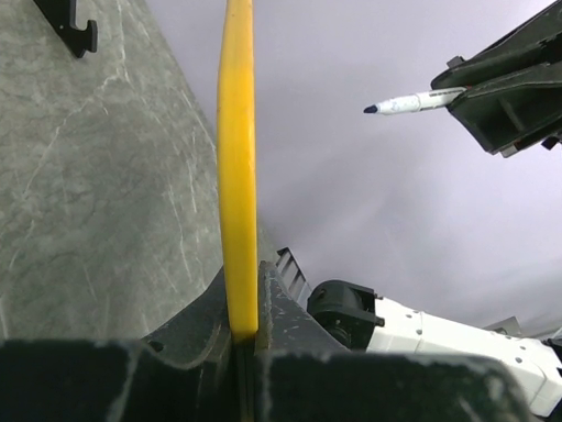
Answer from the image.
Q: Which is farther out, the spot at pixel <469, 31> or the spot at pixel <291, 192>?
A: the spot at pixel <291, 192>
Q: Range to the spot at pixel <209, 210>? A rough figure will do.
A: 569 mm
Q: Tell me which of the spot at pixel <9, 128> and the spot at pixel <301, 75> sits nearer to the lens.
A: the spot at pixel <9, 128>
